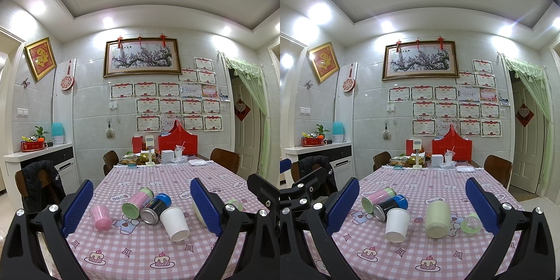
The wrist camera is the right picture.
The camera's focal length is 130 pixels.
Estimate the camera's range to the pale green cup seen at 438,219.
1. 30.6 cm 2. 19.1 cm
1. 30.6 cm
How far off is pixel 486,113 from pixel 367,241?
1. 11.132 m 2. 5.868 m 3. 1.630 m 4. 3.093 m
3. 1.630 m
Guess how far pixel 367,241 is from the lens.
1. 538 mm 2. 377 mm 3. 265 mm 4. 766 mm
3. 265 mm
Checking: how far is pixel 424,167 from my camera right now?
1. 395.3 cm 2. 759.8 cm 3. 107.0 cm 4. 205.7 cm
3. 107.0 cm
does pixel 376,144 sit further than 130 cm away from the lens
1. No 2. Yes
2. Yes
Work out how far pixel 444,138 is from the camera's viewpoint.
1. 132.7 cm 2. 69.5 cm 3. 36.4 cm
1. 132.7 cm
